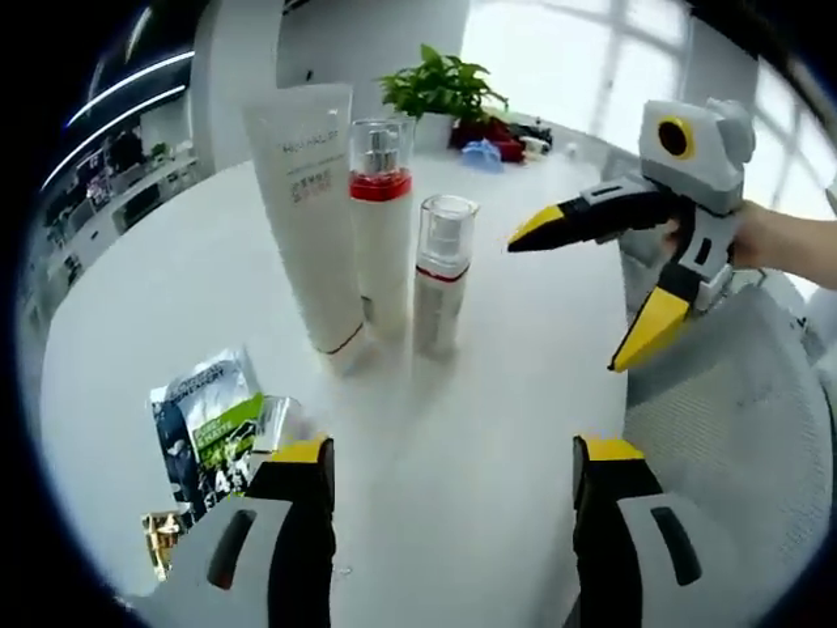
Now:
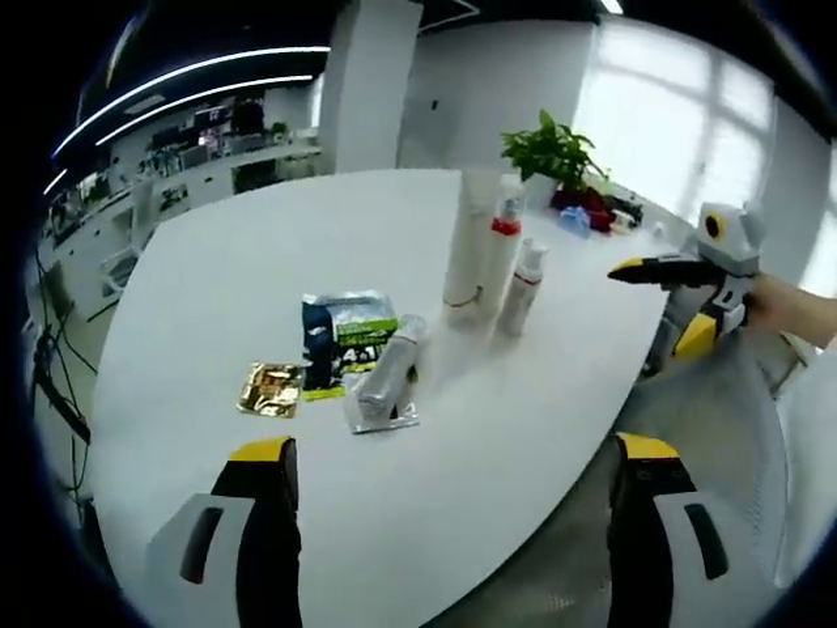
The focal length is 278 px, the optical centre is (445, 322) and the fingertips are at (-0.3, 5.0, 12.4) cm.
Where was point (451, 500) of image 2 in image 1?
out of view
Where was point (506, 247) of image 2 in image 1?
[391, 222]
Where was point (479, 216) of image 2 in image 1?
[313, 182]
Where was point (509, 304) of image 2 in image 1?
[422, 312]
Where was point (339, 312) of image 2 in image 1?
[191, 406]
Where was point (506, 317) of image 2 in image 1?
[424, 338]
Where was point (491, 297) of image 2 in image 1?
[390, 307]
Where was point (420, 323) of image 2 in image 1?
[290, 408]
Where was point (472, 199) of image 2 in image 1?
[294, 156]
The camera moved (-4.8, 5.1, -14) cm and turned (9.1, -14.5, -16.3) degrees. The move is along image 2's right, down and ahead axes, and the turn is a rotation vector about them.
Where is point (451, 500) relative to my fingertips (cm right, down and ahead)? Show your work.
Same point in image 1: out of view, so can't triangulate
Estimated depth ≈ 18.6 cm
Right of the camera ≈ 0.5 cm
Down from the camera ≈ 14.0 cm
Offset = (right, down, depth) − fingertips = (0.5, 14.0, 18.6) − (-0.3, 5.0, 12.4) = (0.8, 9.0, 6.2) cm
Between the fingers? no
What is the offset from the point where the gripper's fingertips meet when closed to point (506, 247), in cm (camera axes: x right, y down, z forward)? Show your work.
Same point in image 1: (391, 222)
Lens distortion: small
Without the rotation = (391, 222) rotated by (-9.1, 14.5, 16.3) degrees = (485, 269)
Parallax in y = 269 − 247 = 22 px
Pixels from centre = 269 − 322 = -53 px
Depth = (focal length × move down − pixels from centre × move ahead) ÷ parallax = (278 × 5.1 − (-53) × (-14)) ÷ 22 = (1417.8 − 742) ÷ 22 = 675.8 ÷ 22 = 30.7 cm
Right of the camera ≈ 7.1 cm
Down from the camera ≈ -8.6 cm
Offset = (right, down, depth) − fingertips = (7.1, -8.6, 30.7) − (-0.3, 5.0, 12.4) = (7.4, -13.6, 18.3) cm
Between the fingers? no
